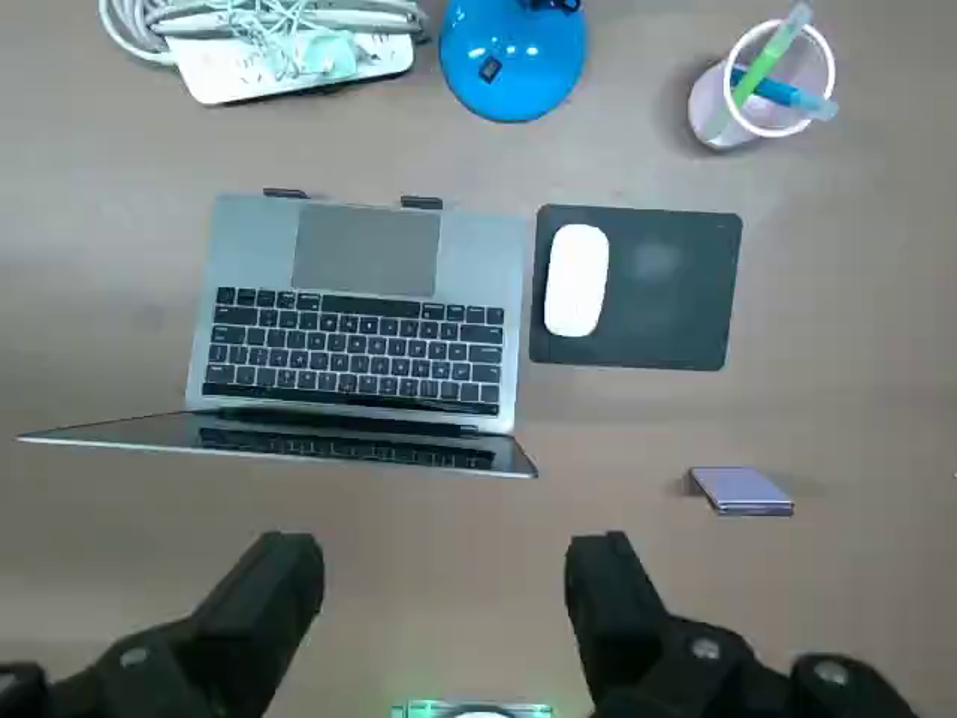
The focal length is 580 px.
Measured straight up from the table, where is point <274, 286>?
2.4 in
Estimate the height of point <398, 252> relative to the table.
1.7 in
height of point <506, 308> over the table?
2.2 in
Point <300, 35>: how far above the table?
3.3 in
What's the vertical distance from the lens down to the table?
23.9 in
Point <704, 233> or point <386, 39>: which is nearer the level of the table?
Point <704, 233>
